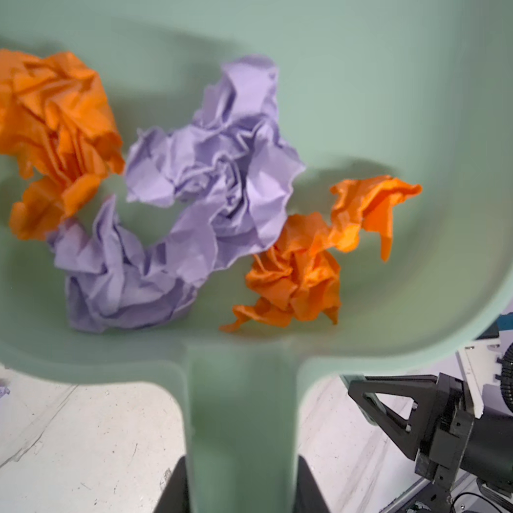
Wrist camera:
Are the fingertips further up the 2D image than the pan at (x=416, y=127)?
no
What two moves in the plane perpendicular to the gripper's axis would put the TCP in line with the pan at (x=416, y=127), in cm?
5.1 to the right and 8.4 up
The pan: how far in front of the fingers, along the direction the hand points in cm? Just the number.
4.3
